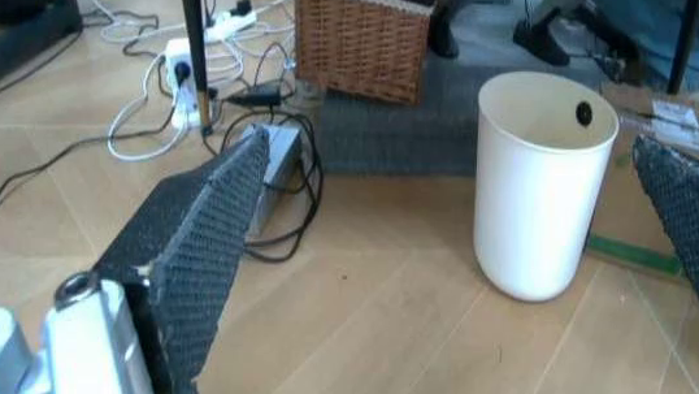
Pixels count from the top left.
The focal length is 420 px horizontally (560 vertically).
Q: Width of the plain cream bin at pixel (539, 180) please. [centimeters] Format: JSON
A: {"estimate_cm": 19.5}
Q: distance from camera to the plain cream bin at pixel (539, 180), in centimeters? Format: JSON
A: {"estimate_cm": 63.3}
